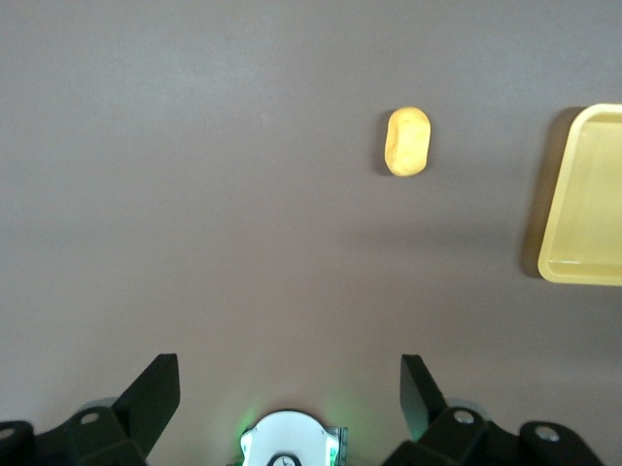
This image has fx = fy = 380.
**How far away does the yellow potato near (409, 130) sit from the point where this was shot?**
0.489 metres

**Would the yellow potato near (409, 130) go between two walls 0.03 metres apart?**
no

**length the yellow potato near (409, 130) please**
0.091 metres

